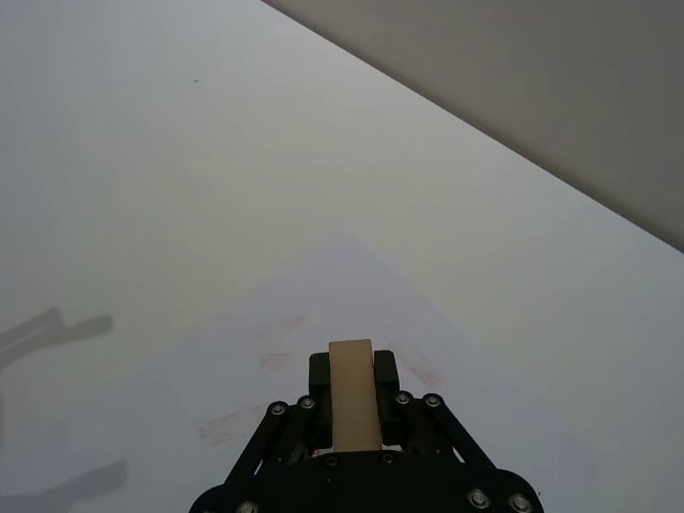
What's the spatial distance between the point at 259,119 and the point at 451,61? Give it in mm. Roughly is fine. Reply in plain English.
Looks like 168 mm.
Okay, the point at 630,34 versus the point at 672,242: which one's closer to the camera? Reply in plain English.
The point at 630,34 is nearer.
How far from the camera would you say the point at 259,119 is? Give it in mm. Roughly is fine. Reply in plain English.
The depth is 353 mm.
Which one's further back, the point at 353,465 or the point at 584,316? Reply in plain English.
The point at 584,316, it's more distant.
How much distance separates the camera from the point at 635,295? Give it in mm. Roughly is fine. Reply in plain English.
I'd estimate 283 mm.
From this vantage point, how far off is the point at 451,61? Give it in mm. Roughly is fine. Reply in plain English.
About 349 mm.
